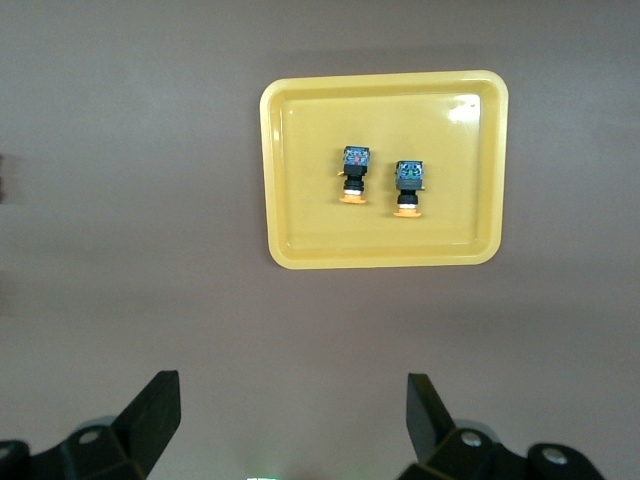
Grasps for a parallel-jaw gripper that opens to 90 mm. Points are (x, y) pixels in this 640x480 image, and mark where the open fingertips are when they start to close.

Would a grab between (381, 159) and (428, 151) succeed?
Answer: No

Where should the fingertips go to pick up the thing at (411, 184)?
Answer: [[387, 188], [425, 188]]

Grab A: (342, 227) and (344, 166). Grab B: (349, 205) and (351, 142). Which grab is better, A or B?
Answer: B

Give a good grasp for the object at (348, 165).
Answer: [[336, 173], [373, 175]]

